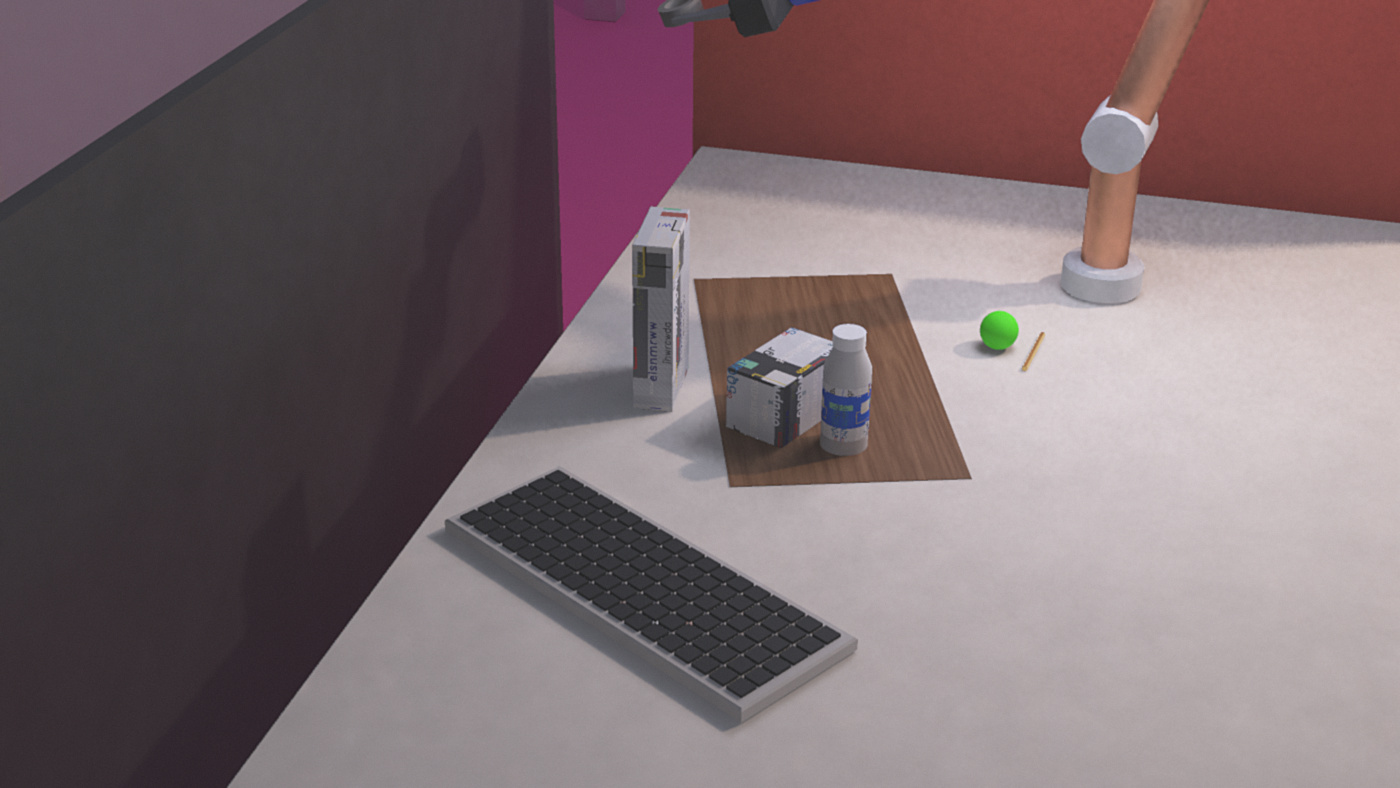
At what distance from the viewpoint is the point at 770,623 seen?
1.469 meters

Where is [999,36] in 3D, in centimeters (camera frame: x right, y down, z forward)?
(35.7, -42.6, 222.4)

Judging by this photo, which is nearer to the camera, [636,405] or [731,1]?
[636,405]

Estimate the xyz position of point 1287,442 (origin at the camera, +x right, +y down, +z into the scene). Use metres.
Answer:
(0.553, 0.046, 1.755)

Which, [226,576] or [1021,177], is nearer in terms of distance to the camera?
[226,576]

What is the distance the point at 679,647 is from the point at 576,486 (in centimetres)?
24.9

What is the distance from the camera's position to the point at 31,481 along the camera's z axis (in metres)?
1.390

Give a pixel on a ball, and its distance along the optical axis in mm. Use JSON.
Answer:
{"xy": [999, 330], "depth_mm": 1888}

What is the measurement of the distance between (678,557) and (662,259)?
0.307 metres

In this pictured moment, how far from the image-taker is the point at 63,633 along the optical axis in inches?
57.54

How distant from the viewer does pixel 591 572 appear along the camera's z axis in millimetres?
1528

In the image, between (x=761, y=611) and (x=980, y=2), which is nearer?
(x=761, y=611)

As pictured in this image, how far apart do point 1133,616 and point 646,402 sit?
521 millimetres

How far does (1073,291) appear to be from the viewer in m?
2.013

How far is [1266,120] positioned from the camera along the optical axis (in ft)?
7.175

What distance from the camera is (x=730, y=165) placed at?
234.0 cm

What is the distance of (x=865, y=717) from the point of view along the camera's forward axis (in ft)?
4.578

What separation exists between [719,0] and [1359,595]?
1.126 metres
